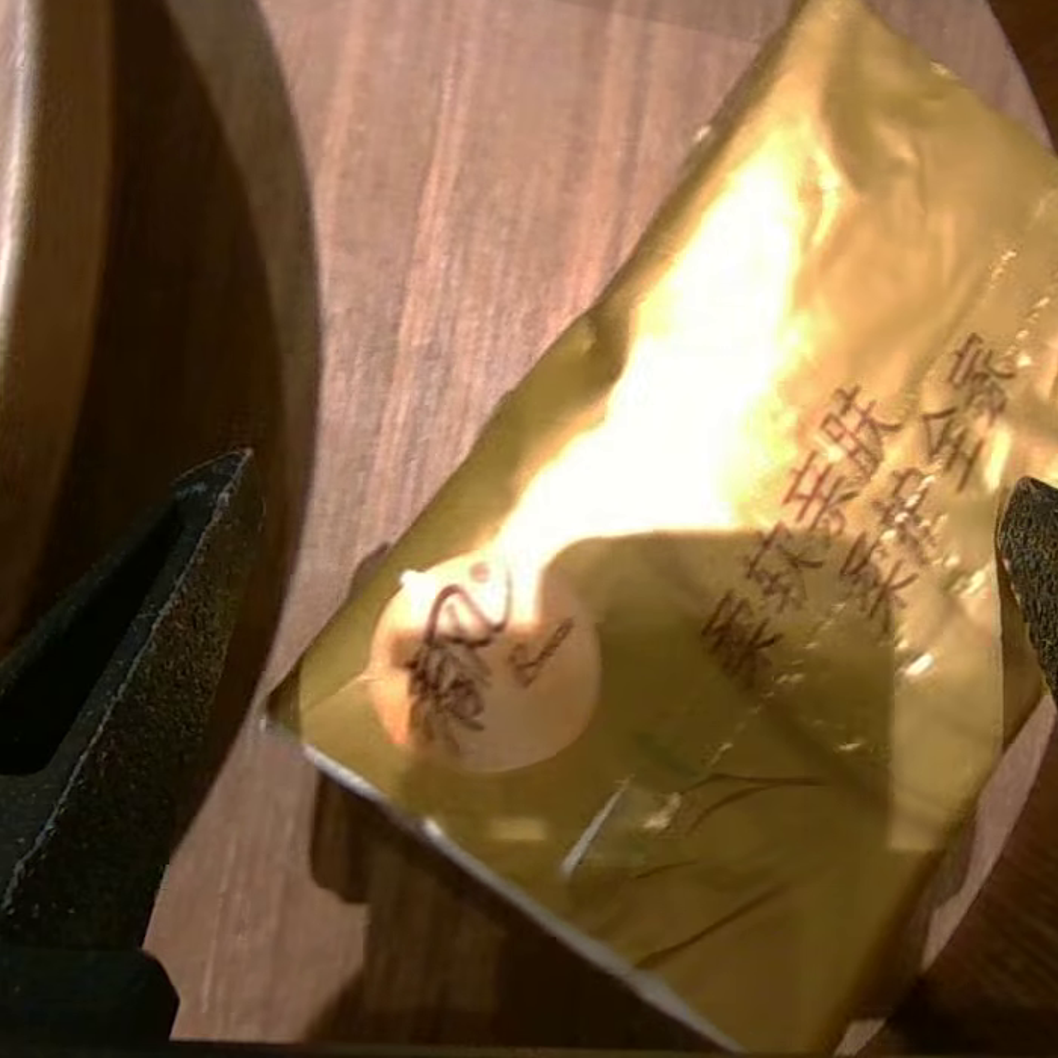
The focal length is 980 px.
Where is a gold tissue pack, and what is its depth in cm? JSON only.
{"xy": [667, 677], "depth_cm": 13.1}
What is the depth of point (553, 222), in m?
0.200
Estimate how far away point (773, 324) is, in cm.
13.4
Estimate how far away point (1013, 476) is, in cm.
13.4
